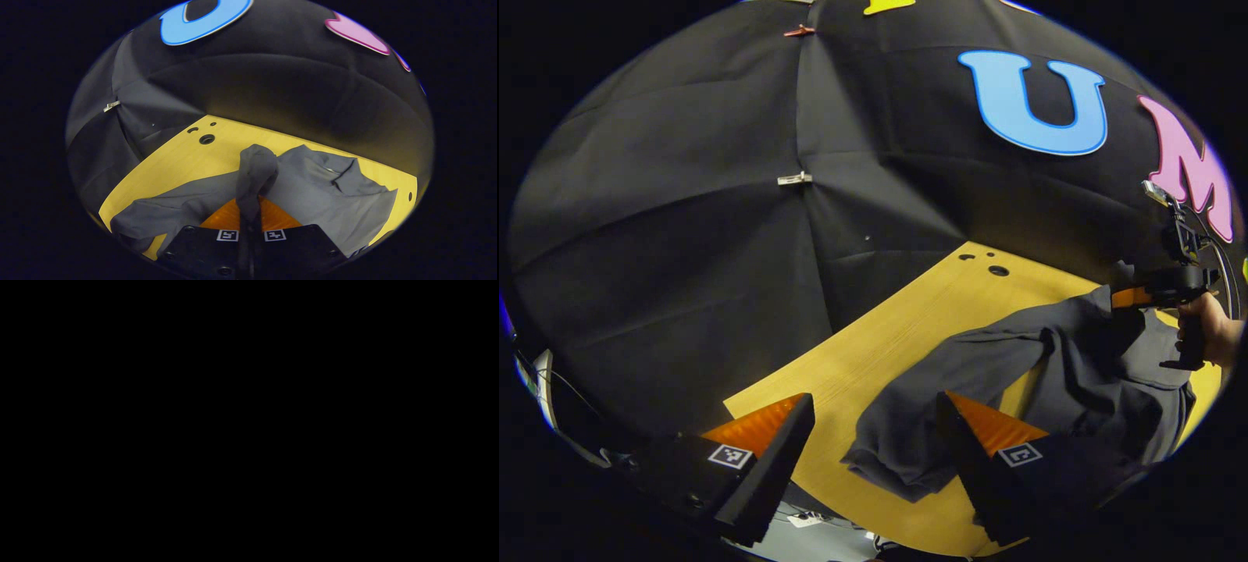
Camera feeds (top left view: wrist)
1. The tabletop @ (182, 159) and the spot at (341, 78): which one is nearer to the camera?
spot at (341, 78)
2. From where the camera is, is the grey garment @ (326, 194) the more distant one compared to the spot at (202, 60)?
Nope
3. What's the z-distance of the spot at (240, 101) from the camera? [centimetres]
31.9
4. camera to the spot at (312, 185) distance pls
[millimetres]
202
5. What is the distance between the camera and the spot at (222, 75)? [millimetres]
254
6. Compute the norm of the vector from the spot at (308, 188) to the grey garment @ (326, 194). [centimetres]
4.4
